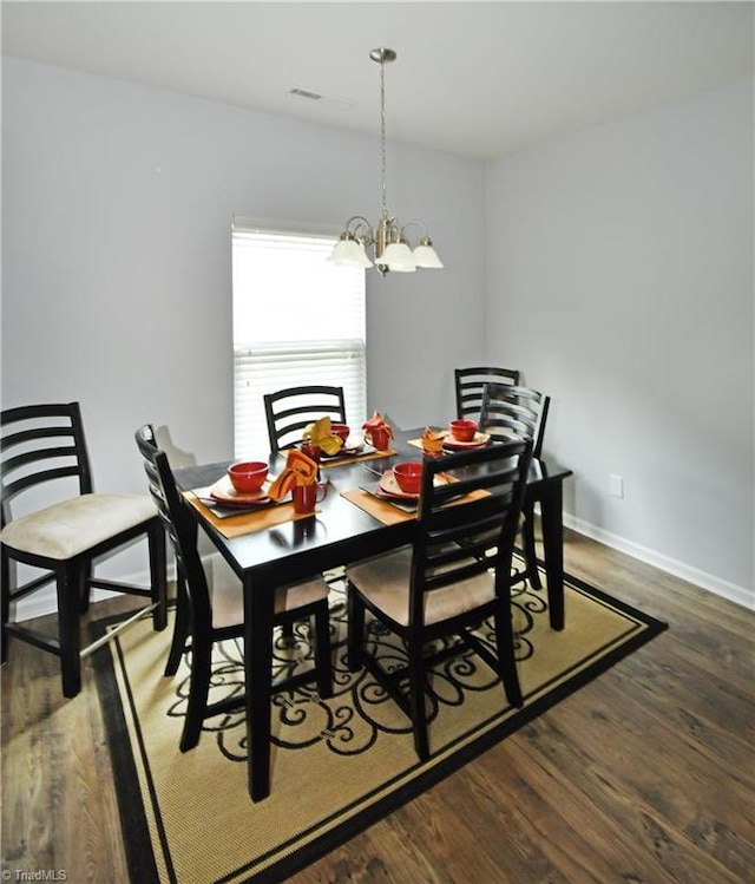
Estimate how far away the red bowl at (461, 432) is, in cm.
264.5
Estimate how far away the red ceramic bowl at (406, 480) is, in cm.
196.1
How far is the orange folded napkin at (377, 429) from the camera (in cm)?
264.6
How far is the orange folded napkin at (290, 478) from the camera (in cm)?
188.5
